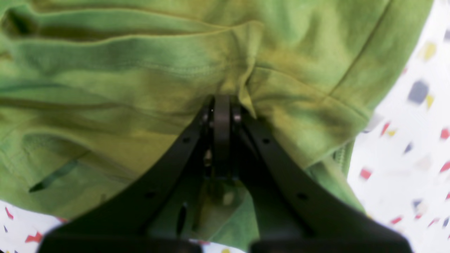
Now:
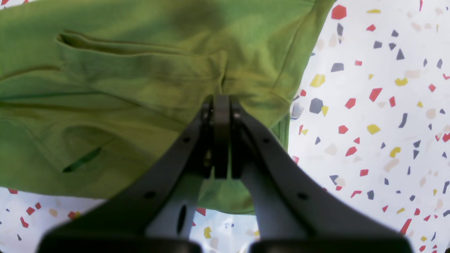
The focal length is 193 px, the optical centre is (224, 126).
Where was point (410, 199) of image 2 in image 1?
out of view
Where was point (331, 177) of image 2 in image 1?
[414, 201]
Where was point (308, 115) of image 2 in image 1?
[401, 108]
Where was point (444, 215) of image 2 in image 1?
out of view
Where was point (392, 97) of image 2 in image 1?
out of view
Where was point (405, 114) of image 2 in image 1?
out of view
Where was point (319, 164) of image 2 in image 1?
[400, 182]
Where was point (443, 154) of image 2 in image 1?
out of view
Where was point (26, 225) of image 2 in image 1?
out of view
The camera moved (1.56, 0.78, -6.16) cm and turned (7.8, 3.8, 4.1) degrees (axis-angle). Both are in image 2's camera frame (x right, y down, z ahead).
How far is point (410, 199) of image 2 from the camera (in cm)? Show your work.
Match in image 1: out of view, so can't triangulate
Depth ≈ 19.2 cm
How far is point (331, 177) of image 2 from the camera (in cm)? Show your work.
Match in image 1: (414, 201)
Lens distortion: small
With the camera's turn undone = (414, 201) rotated by (-7.8, -3.8, -4.1) degrees = (406, 213)
Disparity in x = 406 − 331 = 75 px
Pixels from centre = 406 − 224 = 182 px
Depth = (focal length × move right − pixels from centre × move ahead) / disparity = (193 × 1.56 − 182 × (-6.16)) / 75 = (301.08 − (-1121.12)) / 75 = 1422.2 / 75 = 19.0 cm
